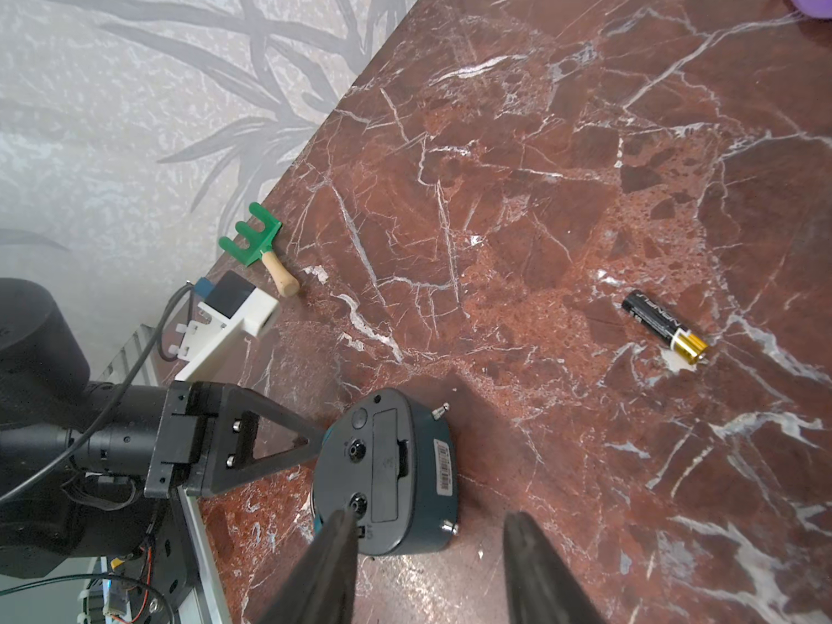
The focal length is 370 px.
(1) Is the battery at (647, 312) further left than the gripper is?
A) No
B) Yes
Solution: A
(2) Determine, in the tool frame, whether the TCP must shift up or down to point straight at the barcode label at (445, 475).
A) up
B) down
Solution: B
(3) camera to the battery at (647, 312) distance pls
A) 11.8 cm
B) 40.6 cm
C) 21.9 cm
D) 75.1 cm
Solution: C
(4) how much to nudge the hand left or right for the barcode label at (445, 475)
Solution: right by 1.0 cm
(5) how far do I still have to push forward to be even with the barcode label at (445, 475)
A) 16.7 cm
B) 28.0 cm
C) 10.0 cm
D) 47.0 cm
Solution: C
